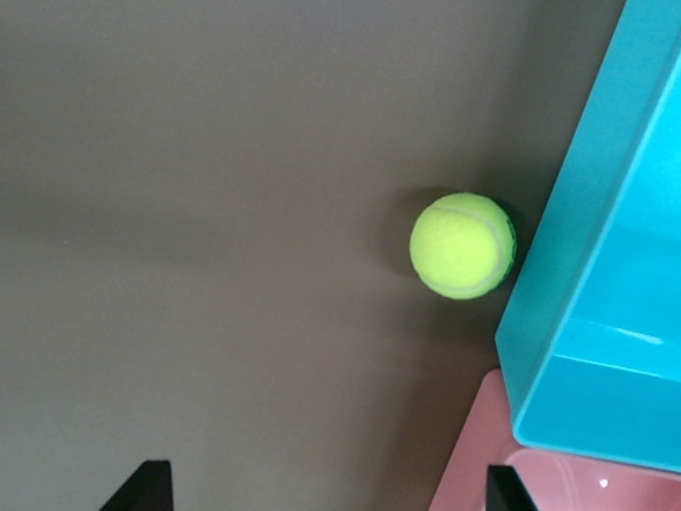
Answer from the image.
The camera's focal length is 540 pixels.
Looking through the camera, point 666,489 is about 17.8 in away.
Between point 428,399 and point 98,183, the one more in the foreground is point 98,183.
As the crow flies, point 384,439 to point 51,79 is 13.8 in.
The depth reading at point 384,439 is 17.4 in.
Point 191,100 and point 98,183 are 3.4 in apart.
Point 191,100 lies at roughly 13.4 in from the camera.
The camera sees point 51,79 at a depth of 13.3 in.
